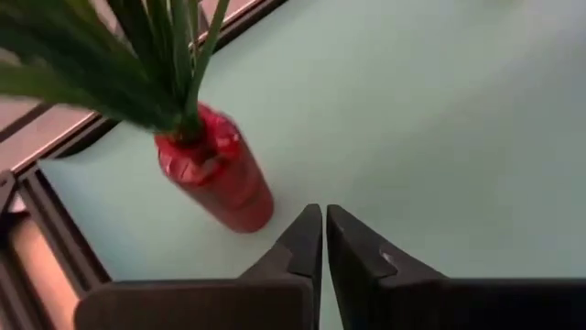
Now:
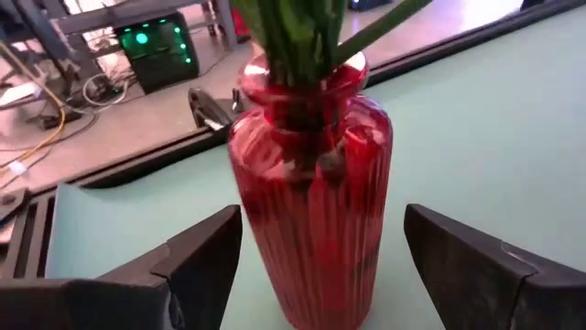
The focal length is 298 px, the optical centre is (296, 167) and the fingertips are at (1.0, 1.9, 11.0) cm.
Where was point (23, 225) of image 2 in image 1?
[30, 197]
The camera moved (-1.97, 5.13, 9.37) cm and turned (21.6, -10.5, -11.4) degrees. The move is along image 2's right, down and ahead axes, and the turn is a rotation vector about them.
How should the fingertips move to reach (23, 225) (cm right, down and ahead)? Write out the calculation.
In image 1: (30, 197)
Lens distortion: small
Without the rotation = (30, 197) rotated by (-21.6, 10.5, 11.4) degrees = (89, 260)
Shift in x = 89 − 23 = 66 px
Pixels from centre = 89 − 296 = -207 px
Depth = (focal length × move right − pixels from centre × move ahead) ÷ shift = (298 × (-1.97) − (-207) × 9.37) ÷ 66 = (-587.06 − (-1939.59)) ÷ 66 = 1352.53 ÷ 66 = 20.5 cm
Right of the camera ≈ -19.0 cm
Down from the camera ≈ 4.0 cm
Offset = (right, down, depth) − fingertips = (-19.0, 4.0, 20.5) − (1.0, 1.9, 11.0) = (-20.0, 2.1, 9.5) cm
Between the fingers? no
